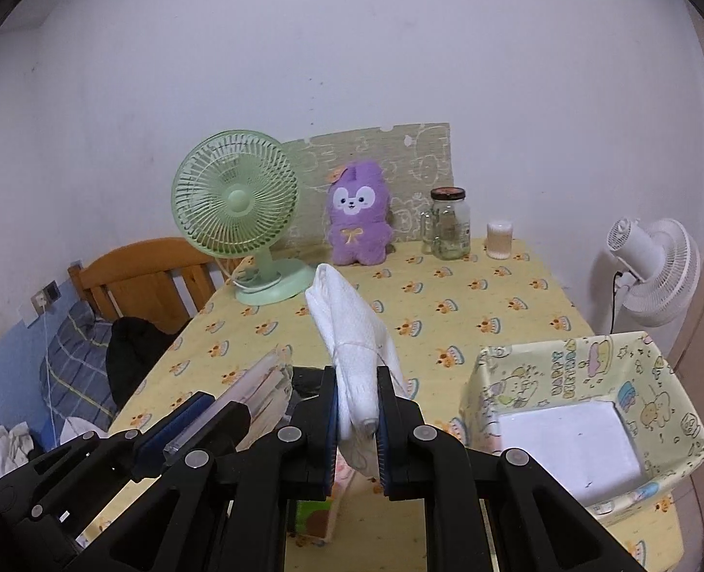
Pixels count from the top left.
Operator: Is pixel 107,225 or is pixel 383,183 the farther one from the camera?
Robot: pixel 107,225
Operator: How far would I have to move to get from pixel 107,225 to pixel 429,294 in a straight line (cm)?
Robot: 106.7
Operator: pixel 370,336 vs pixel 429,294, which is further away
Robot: pixel 429,294
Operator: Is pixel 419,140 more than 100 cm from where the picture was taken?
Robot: nope
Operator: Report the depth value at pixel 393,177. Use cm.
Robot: 64.5
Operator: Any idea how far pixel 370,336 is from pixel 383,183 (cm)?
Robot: 54.8
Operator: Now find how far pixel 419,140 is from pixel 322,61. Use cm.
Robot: 28.7
